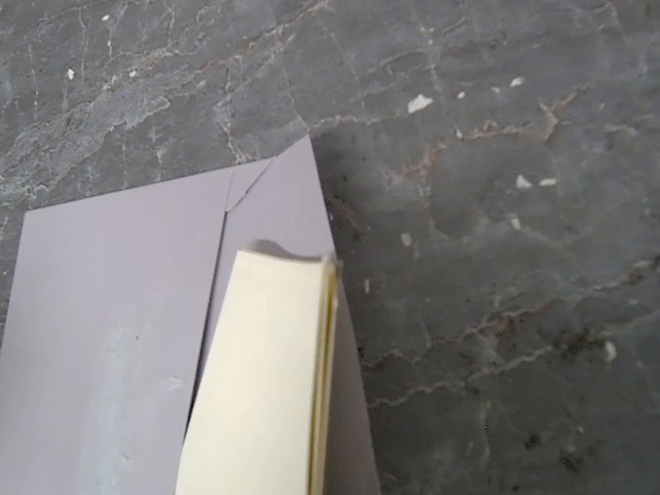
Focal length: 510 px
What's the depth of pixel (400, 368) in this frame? Roughly 0.127 m.
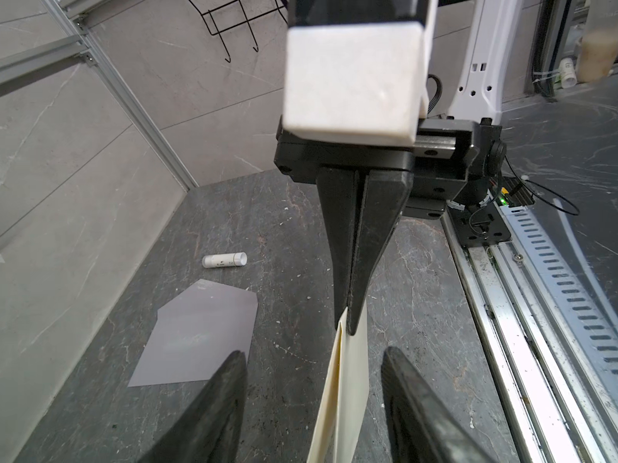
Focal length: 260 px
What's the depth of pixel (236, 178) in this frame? Roughly 0.808 m.
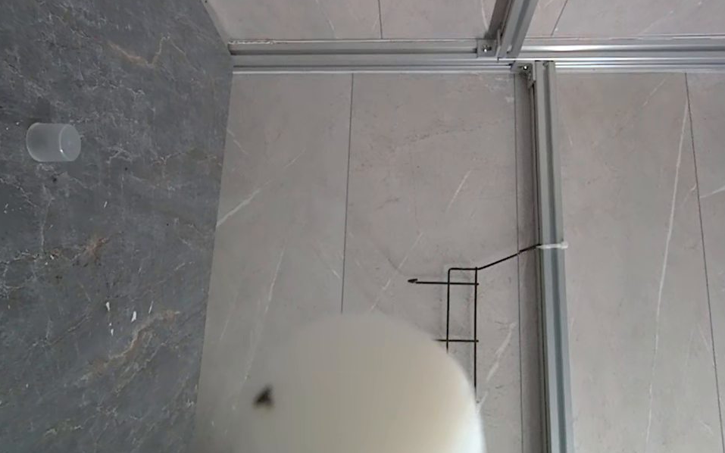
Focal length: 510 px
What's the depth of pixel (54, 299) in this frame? Roughly 0.388 m.
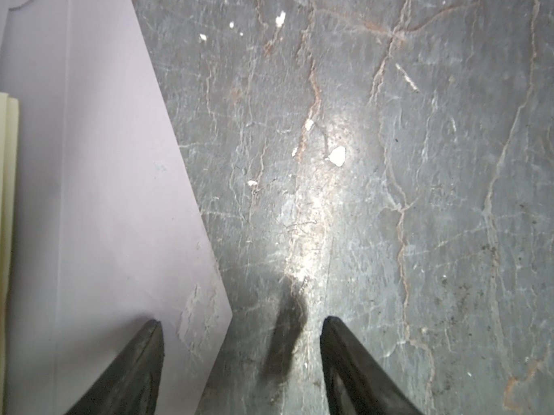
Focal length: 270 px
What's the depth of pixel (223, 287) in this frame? Roughly 0.102 m.
